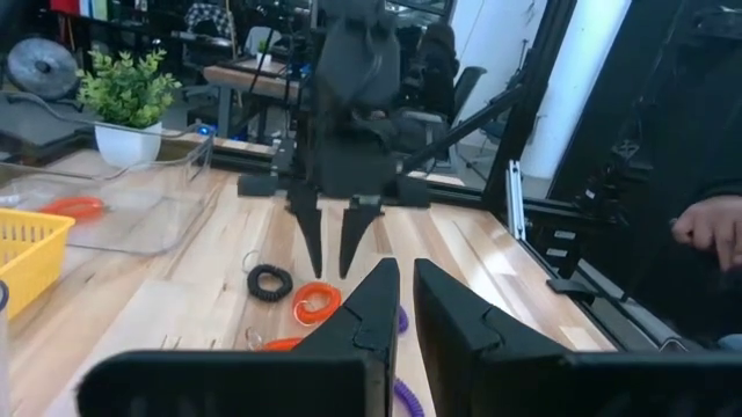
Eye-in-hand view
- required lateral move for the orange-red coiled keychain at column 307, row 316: left
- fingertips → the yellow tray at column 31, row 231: 14.2 inches
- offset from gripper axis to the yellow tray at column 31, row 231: left 11.8 inches; down 2.6 inches
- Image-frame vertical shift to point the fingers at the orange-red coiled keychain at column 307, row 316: down
